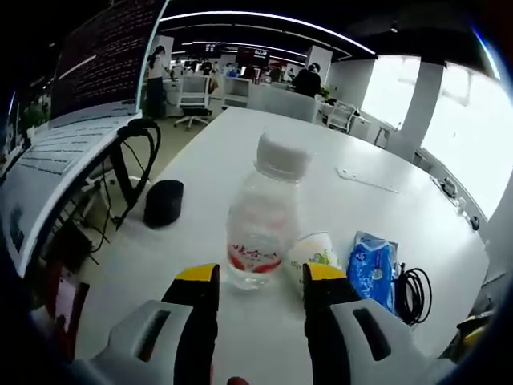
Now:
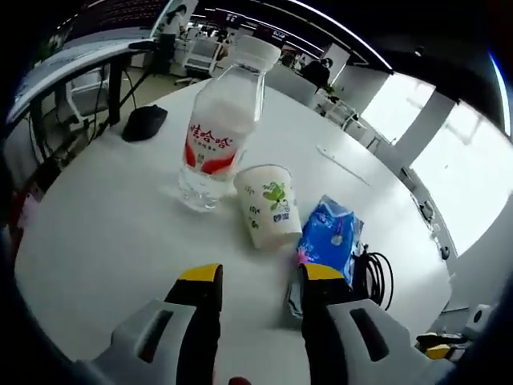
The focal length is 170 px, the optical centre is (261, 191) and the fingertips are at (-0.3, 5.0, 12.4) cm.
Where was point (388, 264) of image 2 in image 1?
[425, 274]
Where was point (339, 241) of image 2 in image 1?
[380, 275]
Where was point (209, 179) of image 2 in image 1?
[260, 275]
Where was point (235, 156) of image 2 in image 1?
[283, 259]
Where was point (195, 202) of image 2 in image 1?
[245, 284]
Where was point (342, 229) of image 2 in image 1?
[381, 262]
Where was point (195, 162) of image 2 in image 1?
[245, 267]
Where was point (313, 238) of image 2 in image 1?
[356, 281]
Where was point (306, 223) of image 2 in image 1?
[348, 267]
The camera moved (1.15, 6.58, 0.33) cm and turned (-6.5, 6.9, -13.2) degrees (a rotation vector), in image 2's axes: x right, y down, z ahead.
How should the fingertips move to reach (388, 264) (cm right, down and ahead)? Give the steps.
In image 1: (425, 274)
Lens distortion: too large to triangulate
Estimated depth ~ 22.2 cm
Right of the camera ~ 23.0 cm
Down from the camera ~ 13.3 cm
Offset = (right, down, depth) - fingertips = (23.0, 13.3, 22.2) - (-0.3, 5.0, 12.4) = (23.3, 8.3, 9.8) cm
Between the fingers? no
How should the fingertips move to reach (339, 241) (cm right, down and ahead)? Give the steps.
In image 1: (380, 275)
Lens distortion: too large to triangulate
Estimated depth ~ 20.5 cm
Right of the camera ~ 10.5 cm
Down from the camera ~ 6.8 cm
Offset = (right, down, depth) - fingertips = (10.5, 6.8, 20.5) - (-0.3, 5.0, 12.4) = (10.8, 1.8, 8.1) cm
Between the fingers? no
